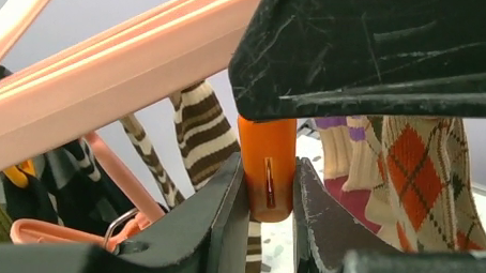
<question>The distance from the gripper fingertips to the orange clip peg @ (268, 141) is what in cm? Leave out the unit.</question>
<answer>3.9</answer>
